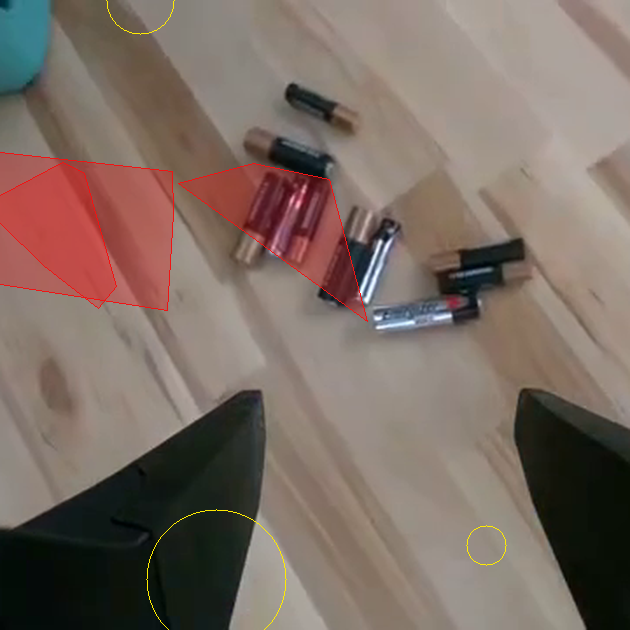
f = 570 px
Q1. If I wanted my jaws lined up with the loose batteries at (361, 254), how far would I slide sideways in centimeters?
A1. left by 0.3 cm

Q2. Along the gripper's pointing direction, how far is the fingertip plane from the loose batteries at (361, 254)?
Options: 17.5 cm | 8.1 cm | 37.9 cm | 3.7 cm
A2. 17.5 cm

